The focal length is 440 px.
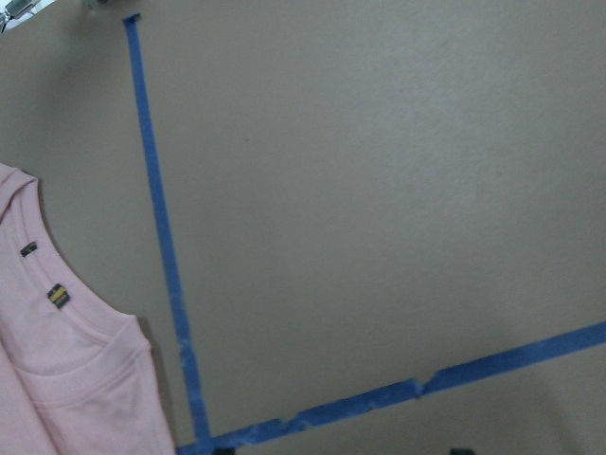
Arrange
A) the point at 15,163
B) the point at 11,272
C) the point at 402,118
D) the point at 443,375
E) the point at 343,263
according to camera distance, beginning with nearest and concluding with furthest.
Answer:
the point at 443,375, the point at 343,263, the point at 402,118, the point at 11,272, the point at 15,163

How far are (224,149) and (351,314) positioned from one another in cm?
14.9

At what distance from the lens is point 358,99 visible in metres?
0.302

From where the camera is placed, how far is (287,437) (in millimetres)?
242

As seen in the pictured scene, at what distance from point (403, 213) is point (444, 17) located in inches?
5.86

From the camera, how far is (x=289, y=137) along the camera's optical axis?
0.305m

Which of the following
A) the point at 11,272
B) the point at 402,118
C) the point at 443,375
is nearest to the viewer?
the point at 443,375

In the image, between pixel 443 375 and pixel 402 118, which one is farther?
pixel 402 118

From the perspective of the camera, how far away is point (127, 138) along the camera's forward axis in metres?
0.340

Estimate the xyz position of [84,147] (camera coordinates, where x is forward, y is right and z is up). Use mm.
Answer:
(348, -174, 63)

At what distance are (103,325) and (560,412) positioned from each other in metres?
0.271

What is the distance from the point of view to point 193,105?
0.335 metres

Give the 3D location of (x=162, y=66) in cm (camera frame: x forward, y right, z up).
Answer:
(35.6, -11.5, 12.9)

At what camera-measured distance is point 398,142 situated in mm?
284

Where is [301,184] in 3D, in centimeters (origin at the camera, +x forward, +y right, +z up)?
(29.1, -0.2, 2.8)

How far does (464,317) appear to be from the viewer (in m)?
0.241

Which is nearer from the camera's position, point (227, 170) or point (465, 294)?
point (465, 294)

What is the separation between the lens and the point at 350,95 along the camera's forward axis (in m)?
0.305

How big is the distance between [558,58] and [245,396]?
0.932 ft

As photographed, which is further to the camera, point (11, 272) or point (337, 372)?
point (11, 272)

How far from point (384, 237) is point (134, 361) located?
0.175 meters

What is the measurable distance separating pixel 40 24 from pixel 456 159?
15.77 inches

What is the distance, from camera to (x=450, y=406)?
228 mm
